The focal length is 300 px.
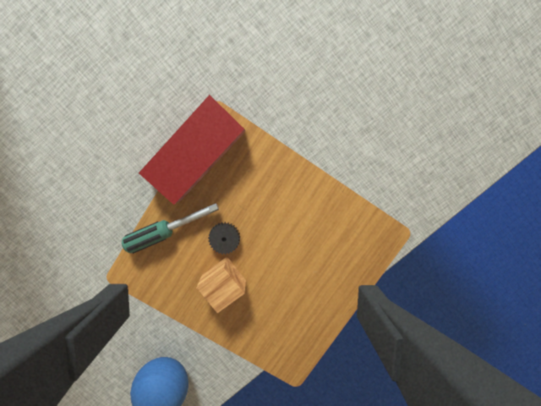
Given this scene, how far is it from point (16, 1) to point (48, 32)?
4.3 cm

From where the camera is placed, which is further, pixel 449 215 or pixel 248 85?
pixel 449 215

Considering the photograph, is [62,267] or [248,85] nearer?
[248,85]

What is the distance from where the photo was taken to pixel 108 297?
0.115 m

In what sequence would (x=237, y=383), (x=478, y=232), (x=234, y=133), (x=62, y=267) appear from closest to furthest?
(x=234, y=133), (x=62, y=267), (x=237, y=383), (x=478, y=232)

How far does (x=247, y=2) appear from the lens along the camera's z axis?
33.6cm

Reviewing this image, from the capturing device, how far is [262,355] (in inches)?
15.99

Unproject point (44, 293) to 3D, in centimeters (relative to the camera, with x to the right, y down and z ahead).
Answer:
(-28.3, 11.3, 38.0)

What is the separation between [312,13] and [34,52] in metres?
0.312

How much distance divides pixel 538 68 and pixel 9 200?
2.126 ft

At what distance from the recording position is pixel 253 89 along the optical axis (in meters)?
0.351

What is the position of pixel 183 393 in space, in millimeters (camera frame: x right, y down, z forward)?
(-103, 227, 361)

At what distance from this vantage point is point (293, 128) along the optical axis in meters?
0.360

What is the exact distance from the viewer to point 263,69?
34.8cm

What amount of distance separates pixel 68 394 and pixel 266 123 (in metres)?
0.440

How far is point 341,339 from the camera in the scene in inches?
51.75

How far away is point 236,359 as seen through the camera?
1.332 ft
